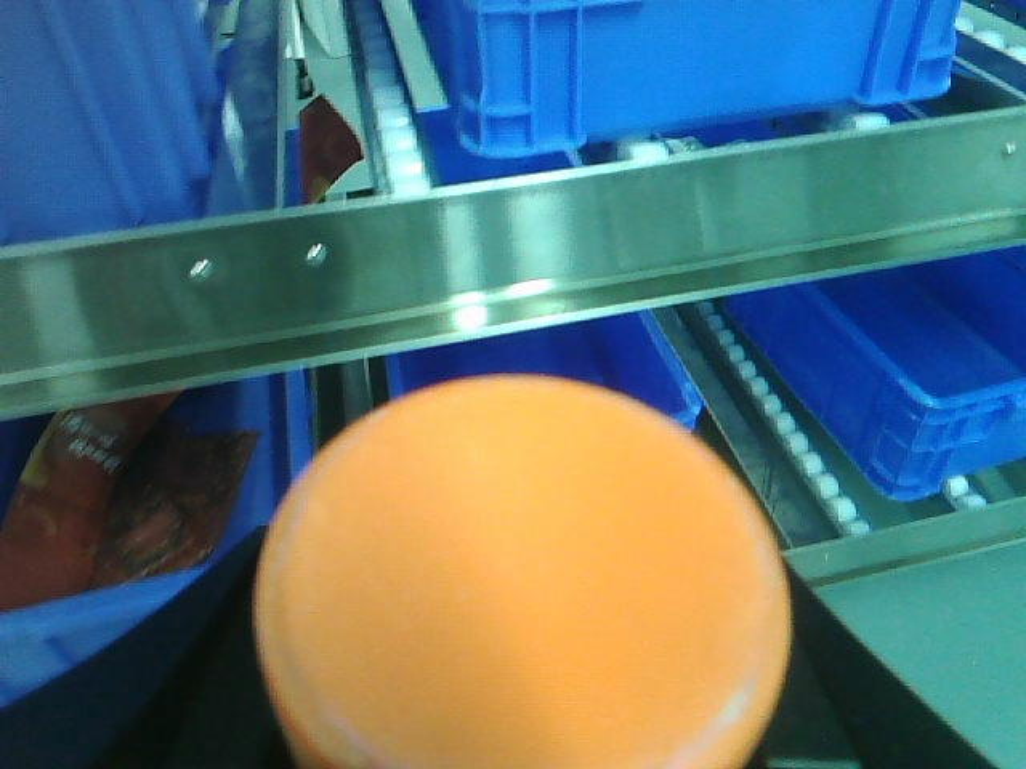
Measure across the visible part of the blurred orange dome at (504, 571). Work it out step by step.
Actual size ≈ 5.6 cm
Endpoints: (257, 571), (784, 571)
Size in pixels = 784 - 257 = 527 px
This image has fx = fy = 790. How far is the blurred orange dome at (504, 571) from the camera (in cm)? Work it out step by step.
Distance from the camera = focal length × actual size / size in pixels = 790 × 5.6 / 527 = 8.4 cm
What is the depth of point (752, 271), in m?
0.49
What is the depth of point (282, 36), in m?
0.61
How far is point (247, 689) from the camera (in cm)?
9.0
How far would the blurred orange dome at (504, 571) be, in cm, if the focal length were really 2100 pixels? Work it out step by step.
Distance from the camera = focal length × actual size / size in pixels = 2100 × 5.6 / 527 = 22.3 cm
